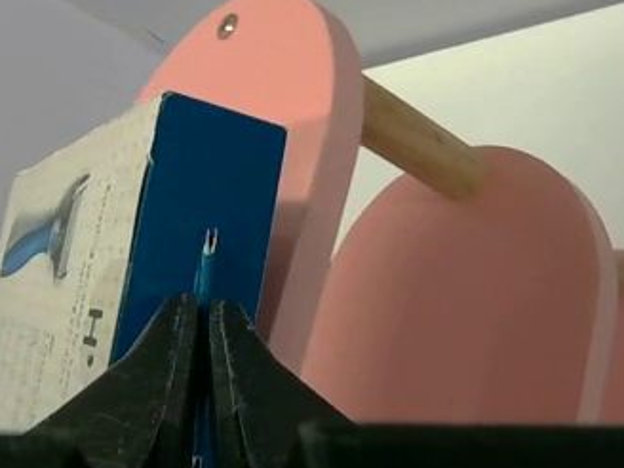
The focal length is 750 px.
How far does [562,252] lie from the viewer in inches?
14.55

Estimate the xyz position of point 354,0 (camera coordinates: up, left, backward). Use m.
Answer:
(0.229, -0.041, -0.740)

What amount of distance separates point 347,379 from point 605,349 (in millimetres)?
141

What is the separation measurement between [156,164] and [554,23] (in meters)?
0.592

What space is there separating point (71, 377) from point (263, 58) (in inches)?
6.32

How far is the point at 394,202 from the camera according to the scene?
18.03 inches

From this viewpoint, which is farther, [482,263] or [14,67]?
[14,67]

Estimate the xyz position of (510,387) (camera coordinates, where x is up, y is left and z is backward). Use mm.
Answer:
(-70, -90, -362)

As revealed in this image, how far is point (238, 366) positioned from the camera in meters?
0.102

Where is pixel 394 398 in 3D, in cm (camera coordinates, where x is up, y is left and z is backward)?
(-8.6, -4.2, -40.5)

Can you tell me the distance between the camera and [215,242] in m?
0.166

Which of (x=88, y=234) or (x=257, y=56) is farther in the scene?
(x=257, y=56)

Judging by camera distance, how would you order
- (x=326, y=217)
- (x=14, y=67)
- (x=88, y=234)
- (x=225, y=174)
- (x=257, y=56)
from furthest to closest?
(x=14, y=67), (x=257, y=56), (x=326, y=217), (x=88, y=234), (x=225, y=174)

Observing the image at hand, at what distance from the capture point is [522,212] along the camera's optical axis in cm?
39.4

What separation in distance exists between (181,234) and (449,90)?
0.617 meters

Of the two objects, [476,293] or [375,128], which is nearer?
[375,128]

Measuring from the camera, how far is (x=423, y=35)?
30.56 inches

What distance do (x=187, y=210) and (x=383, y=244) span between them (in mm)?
294

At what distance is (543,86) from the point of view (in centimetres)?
66.3

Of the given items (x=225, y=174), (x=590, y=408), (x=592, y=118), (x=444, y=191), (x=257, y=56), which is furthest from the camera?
(x=592, y=118)

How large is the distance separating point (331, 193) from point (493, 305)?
0.169m

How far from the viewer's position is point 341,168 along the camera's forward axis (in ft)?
0.813

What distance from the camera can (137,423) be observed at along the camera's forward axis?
81 mm
